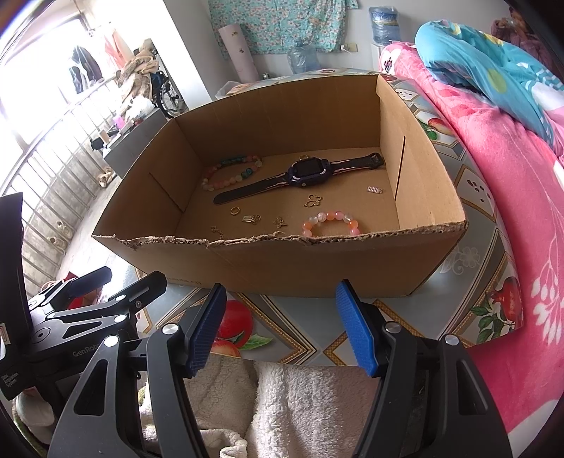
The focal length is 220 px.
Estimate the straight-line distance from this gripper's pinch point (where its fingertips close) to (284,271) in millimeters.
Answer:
16

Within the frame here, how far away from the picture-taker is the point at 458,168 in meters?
0.198

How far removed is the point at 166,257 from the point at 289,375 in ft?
0.522

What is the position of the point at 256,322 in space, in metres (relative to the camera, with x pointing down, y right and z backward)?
(0.086, -0.022, -0.195)

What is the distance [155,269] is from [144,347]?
15.1cm

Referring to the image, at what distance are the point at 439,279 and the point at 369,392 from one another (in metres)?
0.126

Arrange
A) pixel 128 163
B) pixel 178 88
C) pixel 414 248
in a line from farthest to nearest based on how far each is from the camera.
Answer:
pixel 178 88 > pixel 128 163 > pixel 414 248

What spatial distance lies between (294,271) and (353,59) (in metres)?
2.260

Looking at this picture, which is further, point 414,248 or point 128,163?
point 128,163

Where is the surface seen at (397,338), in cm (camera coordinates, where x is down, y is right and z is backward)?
(3.9, 4.4, -6.6)

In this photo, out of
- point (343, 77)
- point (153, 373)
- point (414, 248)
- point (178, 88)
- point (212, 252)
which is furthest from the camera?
point (178, 88)

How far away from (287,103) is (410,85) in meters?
0.369

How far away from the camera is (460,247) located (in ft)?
0.518

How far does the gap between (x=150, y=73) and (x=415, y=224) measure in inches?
92.53

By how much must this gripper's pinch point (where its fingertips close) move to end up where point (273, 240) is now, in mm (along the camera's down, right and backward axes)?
(-33, -4, 26)

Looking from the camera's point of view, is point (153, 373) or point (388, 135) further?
point (388, 135)

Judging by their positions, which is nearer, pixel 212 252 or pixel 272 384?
pixel 212 252

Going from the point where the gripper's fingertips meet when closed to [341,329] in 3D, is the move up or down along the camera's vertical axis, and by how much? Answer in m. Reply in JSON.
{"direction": "down", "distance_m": 0.048}

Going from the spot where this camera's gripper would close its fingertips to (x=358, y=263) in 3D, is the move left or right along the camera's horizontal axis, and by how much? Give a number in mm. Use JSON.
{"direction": "right", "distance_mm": 43}

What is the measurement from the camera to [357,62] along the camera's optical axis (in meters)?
1.502

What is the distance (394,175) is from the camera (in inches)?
8.34

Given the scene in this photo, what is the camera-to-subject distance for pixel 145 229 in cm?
23.8

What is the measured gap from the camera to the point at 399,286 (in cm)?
14.3

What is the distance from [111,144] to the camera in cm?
114.3

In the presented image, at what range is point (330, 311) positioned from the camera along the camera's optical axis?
0.183 metres

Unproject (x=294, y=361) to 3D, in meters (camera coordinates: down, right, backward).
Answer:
(0.113, 0.013, -0.167)

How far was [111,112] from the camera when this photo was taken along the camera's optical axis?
173.2 centimetres
